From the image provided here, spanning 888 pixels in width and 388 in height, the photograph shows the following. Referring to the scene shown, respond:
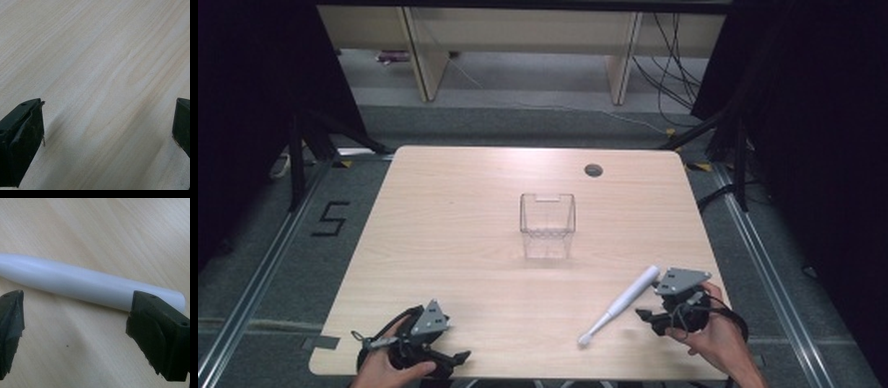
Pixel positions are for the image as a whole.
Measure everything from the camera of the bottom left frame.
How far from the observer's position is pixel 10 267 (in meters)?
0.136

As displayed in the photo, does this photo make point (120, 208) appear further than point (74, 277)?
Yes

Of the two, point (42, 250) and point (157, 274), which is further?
point (157, 274)

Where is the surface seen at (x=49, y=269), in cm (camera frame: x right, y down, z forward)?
(-3.5, -1.8, 14.3)

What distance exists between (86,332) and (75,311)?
19 mm

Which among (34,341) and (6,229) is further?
(6,229)

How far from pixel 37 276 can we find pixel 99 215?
10.5 cm

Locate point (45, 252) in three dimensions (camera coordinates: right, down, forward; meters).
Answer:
(-0.045, -0.037, 0.168)

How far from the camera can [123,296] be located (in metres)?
0.155

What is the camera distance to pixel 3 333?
0.210 feet

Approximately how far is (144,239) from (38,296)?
0.128 metres

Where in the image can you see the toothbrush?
[49, 274]

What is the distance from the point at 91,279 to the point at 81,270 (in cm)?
1.0

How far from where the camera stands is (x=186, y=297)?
202 millimetres

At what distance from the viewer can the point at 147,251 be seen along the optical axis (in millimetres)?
207

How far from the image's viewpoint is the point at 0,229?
0.161 m

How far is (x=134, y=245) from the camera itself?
0.670 feet

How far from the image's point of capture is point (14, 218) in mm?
169
